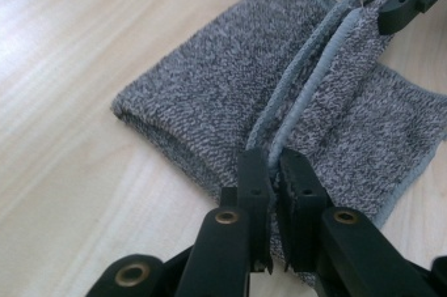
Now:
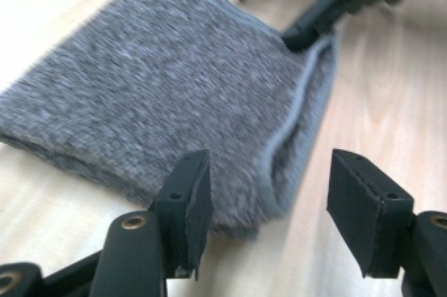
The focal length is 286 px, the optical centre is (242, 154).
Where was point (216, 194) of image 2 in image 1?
hidden
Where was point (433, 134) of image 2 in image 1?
out of view
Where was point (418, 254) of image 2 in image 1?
on the gripper
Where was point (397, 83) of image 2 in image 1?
out of view
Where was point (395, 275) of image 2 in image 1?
on the gripper
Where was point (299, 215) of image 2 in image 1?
hidden
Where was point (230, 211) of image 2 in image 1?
hidden
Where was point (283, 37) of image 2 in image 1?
moved
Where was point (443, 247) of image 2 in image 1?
on the gripper
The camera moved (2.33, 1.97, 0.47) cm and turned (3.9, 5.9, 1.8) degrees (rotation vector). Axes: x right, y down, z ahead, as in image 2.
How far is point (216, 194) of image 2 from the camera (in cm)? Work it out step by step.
In image 1: hidden, so can't triangulate
Estimated depth ≈ 11.7 cm
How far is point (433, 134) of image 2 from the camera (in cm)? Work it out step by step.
In image 1: out of view, so can't triangulate
Estimated depth ≈ 19.6 cm
